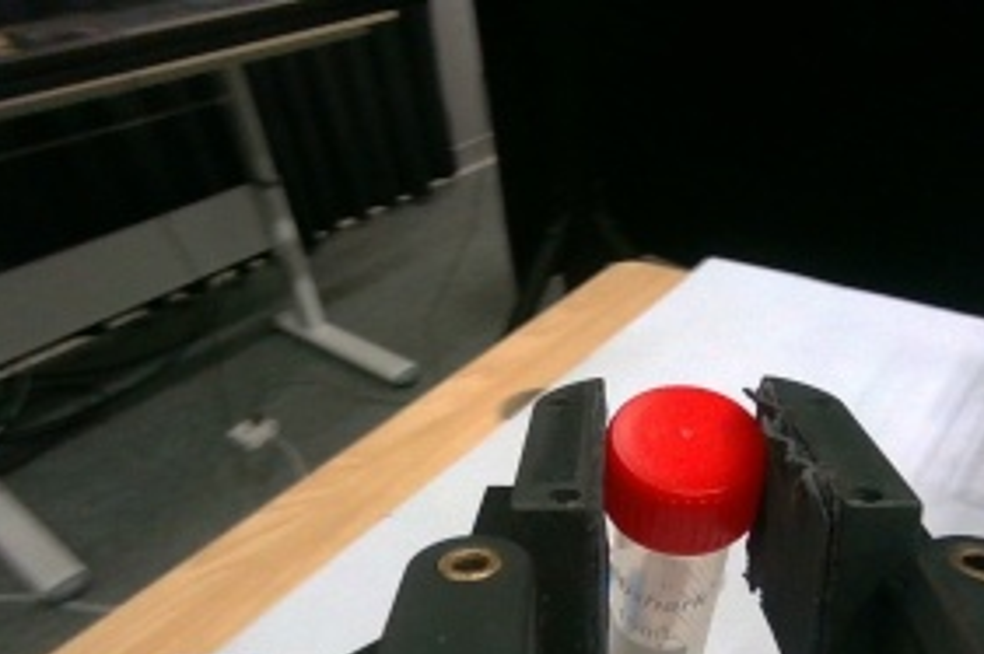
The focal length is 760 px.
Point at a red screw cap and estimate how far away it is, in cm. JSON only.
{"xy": [684, 442], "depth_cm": 9.6}
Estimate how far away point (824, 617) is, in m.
0.077
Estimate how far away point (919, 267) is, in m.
1.133
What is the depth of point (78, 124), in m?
1.643
